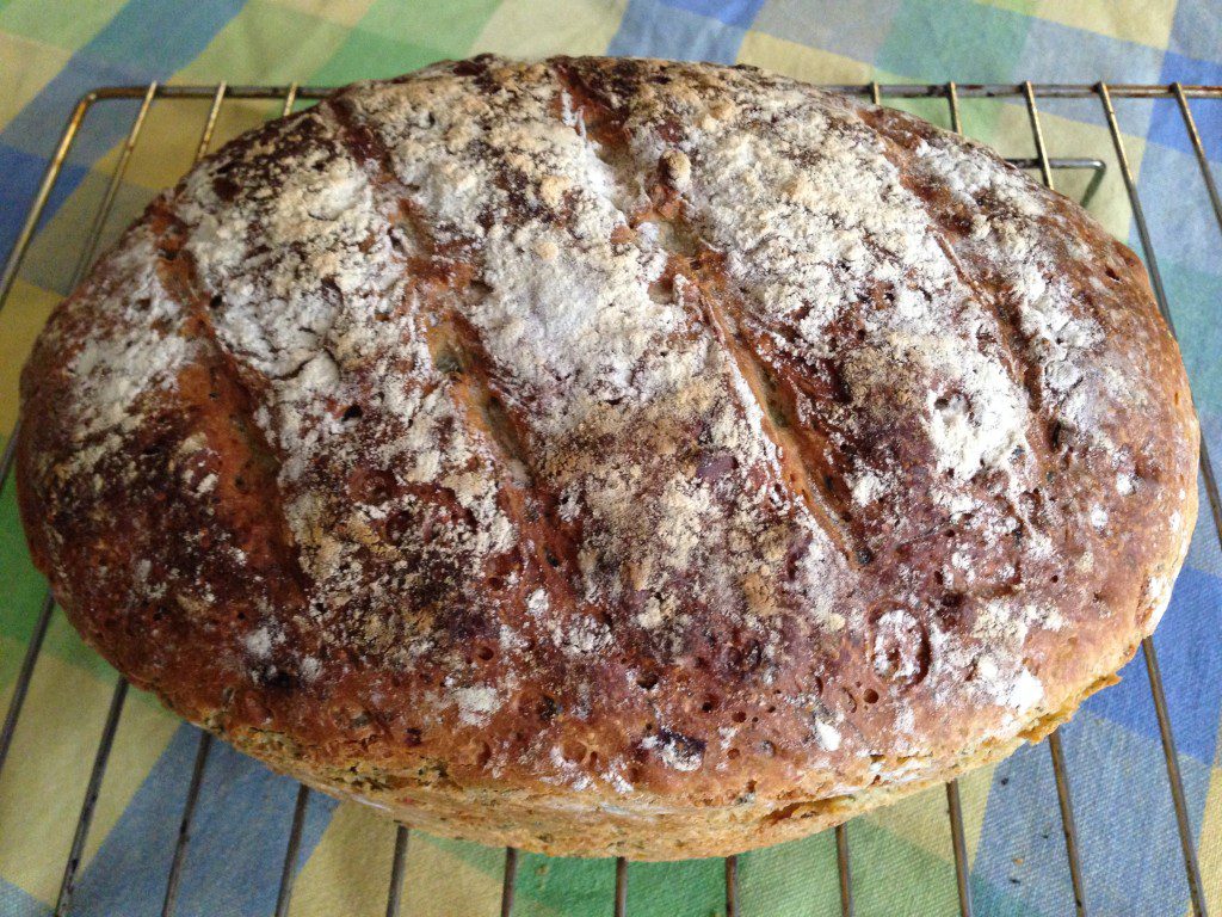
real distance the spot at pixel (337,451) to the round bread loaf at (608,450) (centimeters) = 6.1
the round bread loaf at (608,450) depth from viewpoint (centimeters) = 30.7
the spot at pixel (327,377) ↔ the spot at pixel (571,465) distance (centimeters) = 6.0
